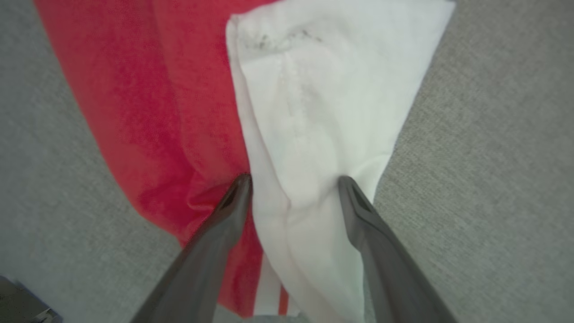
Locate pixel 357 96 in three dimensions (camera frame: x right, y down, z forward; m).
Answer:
(0.029, -0.026, 0.090)

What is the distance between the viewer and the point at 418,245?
10.1cm

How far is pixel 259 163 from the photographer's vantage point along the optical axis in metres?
0.09

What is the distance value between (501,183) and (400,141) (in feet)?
0.18

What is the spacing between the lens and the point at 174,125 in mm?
93

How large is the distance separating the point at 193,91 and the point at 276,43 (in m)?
0.04

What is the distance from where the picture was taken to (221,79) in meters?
0.09

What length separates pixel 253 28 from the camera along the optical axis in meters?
0.09

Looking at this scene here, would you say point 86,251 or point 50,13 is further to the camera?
point 86,251

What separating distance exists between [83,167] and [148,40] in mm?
65

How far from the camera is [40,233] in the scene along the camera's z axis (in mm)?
105

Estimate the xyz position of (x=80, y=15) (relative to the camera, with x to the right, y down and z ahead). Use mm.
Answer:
(-84, -59, 85)

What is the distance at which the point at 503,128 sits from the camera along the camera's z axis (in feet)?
0.32

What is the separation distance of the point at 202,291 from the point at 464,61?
0.435 ft

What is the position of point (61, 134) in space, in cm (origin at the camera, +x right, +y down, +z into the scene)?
(-10.3, -1.2, 9.6)

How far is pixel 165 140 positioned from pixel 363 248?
8.9 cm

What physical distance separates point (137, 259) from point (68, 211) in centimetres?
4.0

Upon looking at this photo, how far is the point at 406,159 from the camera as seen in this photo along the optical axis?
3.79 inches

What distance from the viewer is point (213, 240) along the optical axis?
0.07 metres
